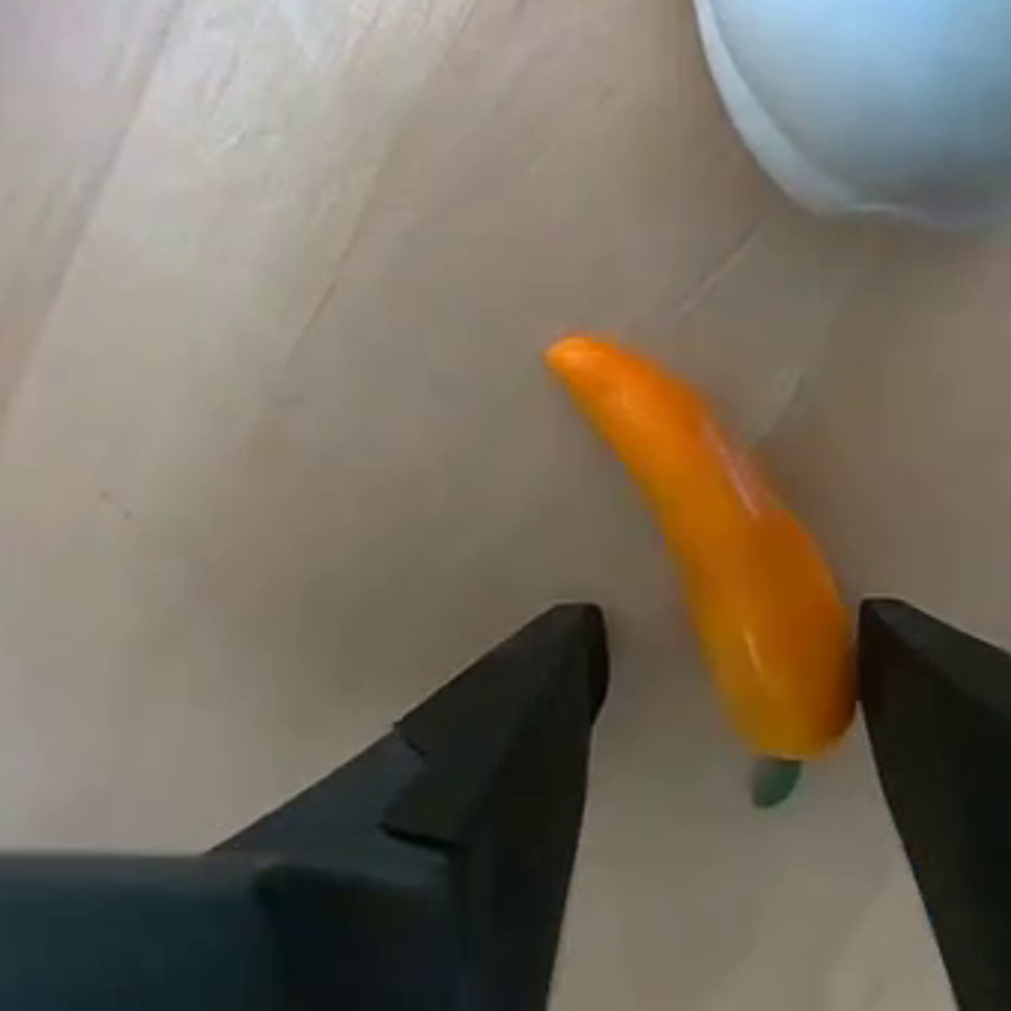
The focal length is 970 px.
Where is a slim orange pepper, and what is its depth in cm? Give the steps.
Pixel: (705, 547)
Edges: (634, 350), (824, 752)
Size in pixels = √((824 - 634)² + (752 - 350)²) = 445 px
True size ≈ 4.8 cm
Depth = focal length · true size / size in pixels = 970 · 4.8 / 445 = 10.5 cm
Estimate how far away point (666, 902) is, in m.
0.120
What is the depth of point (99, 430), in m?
0.090
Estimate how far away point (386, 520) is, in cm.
9.8
